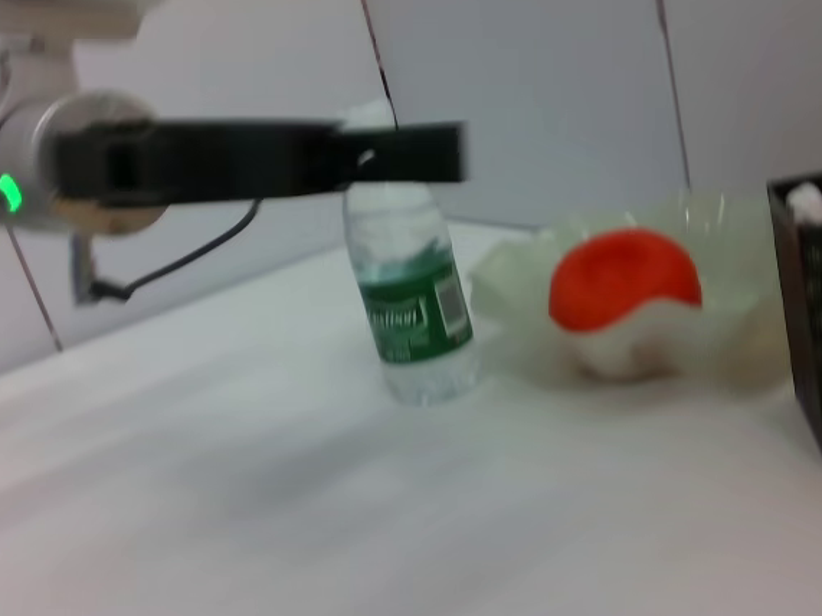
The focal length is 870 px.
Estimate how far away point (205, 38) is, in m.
0.862
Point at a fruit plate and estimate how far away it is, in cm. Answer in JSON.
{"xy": [724, 338], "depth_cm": 43.8}
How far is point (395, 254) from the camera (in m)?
0.489
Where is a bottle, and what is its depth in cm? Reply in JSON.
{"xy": [399, 241], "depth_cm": 48.8}
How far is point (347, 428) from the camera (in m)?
0.520
